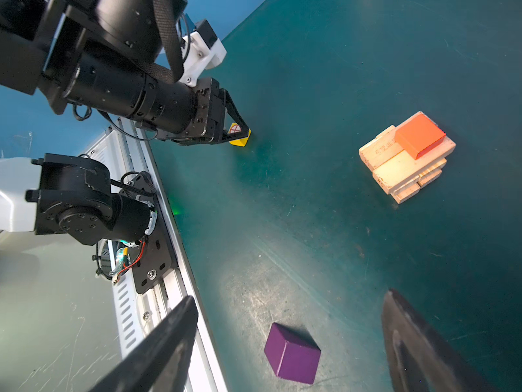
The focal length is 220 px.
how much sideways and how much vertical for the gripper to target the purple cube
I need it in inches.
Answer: right 0.5 and down 5.8
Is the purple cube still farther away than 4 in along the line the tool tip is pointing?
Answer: nope
